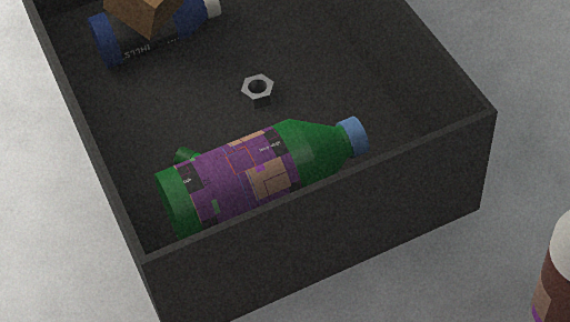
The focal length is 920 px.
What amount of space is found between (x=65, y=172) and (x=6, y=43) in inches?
6.88

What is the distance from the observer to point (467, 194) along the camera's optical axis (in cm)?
69.6

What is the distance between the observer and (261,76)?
0.799m

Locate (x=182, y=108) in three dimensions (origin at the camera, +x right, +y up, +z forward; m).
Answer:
(-0.089, 0.046, 0.801)

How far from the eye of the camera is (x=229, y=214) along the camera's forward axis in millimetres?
659

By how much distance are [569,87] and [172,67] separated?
347 millimetres

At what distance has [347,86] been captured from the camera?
0.804m

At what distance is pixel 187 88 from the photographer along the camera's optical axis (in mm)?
814

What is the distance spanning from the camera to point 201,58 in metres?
0.835

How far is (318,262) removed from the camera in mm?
672

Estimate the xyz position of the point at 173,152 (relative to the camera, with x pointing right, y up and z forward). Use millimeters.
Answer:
(-94, 7, 772)

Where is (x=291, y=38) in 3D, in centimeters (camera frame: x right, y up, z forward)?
(0.6, 11.3, 84.2)

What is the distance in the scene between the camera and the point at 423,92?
720 mm

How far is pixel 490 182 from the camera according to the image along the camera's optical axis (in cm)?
73.8
